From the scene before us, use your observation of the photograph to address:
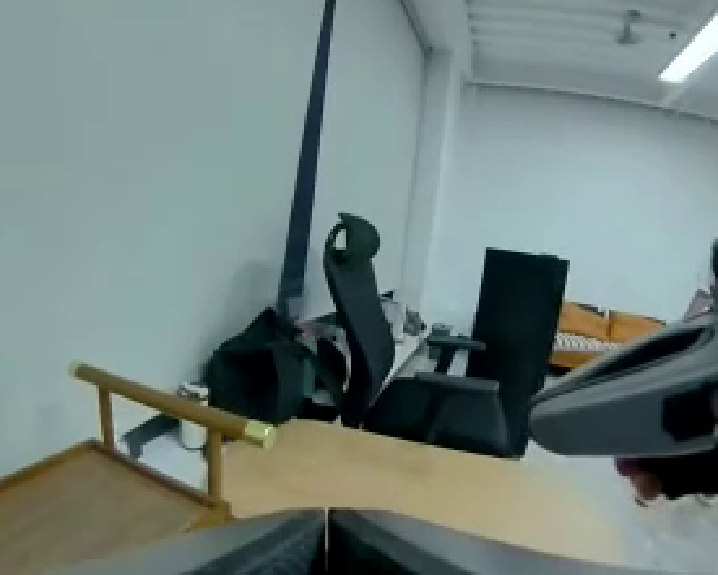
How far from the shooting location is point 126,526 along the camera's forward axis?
400mm

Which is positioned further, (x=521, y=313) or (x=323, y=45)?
(x=521, y=313)

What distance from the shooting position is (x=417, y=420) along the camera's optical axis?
4.270 ft

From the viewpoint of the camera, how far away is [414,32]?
9.173ft

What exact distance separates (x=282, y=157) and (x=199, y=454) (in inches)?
42.28

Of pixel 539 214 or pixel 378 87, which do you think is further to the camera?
pixel 539 214

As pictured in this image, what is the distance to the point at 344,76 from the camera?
1754 millimetres

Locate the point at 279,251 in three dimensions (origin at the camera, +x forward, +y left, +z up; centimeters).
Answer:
(152.3, 31.3, 14.7)

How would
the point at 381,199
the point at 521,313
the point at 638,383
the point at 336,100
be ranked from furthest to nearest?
1. the point at 381,199
2. the point at 521,313
3. the point at 336,100
4. the point at 638,383

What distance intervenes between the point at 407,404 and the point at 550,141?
3.638 metres

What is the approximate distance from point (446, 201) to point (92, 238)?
3.423 m

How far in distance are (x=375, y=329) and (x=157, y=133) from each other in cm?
101.3

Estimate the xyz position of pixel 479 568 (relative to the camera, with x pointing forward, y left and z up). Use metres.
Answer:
(0.067, -0.025, -0.056)

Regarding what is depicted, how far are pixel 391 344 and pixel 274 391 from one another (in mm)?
703

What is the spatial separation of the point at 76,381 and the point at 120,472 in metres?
0.328

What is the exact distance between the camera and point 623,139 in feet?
12.116

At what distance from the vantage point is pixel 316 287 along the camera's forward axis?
180.2cm

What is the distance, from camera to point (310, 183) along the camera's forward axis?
63.11 inches

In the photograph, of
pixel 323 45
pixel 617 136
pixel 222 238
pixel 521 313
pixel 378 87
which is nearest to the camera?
pixel 222 238

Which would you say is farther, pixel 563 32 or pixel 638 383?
pixel 563 32

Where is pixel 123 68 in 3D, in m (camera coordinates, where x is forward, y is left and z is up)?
(0.703, 0.497, 0.486)

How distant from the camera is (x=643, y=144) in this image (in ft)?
11.946

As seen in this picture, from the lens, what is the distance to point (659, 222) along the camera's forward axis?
3.671m
